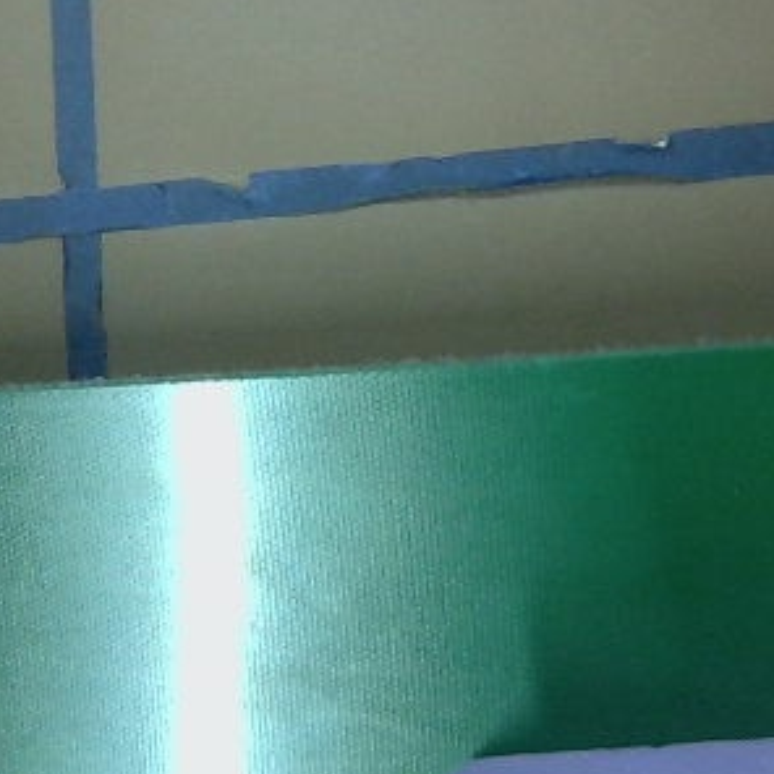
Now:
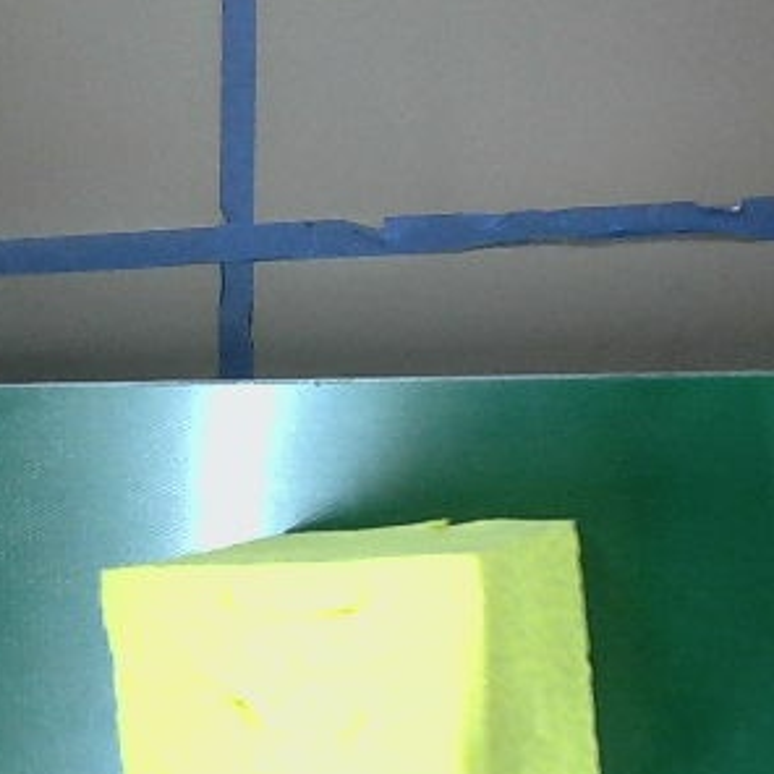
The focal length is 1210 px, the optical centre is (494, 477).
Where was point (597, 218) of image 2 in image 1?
[498, 163]
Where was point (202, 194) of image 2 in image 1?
[37, 160]
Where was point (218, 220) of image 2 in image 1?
[57, 188]
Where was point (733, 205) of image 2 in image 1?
[657, 141]
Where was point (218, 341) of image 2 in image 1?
[65, 327]
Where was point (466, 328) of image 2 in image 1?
[352, 301]
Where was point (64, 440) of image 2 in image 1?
out of view
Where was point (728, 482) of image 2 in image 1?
[651, 488]
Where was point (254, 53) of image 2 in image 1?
out of view
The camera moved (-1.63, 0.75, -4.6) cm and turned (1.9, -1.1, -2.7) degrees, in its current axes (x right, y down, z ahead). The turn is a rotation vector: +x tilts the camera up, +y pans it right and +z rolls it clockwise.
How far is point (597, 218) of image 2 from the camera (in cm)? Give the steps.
In image 1: (498, 163)
Lens distortion: small
With the camera's turn undone = (498, 163) rotated by (-1.9, 1.1, 2.7) degrees = (535, 206)
Shift in x = 535 - 597 = -62 px
Pixels from centre = 535 - 494 = 41 px
Depth = (focal length * move right - pixels from centre * move ahead) / shift = (1210 * (-1.63) - 41 * (-4.6)) / (-62) = (-1972.3 - (-188.6)) / (-62) = -1783.7 / (-62) = 28.8 cm
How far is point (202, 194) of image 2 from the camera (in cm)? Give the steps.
In image 1: (37, 160)
Lens distortion: small
With the camera's turn undone = (37, 160) rotated by (-1.9, 1.1, 2.7) degrees = (81, 184)
Shift in x = 81 - 202 = -121 px
Pixels from centre = 81 - 494 = -413 px
Depth = (focal length * move right - pixels from centre * move ahead) / shift = (1210 * (-1.63) - (-413) * (-4.6)) / (-121) = (-1972.3 - 1899.8) / (-121) = -3872.1 / (-121) = 32.0 cm
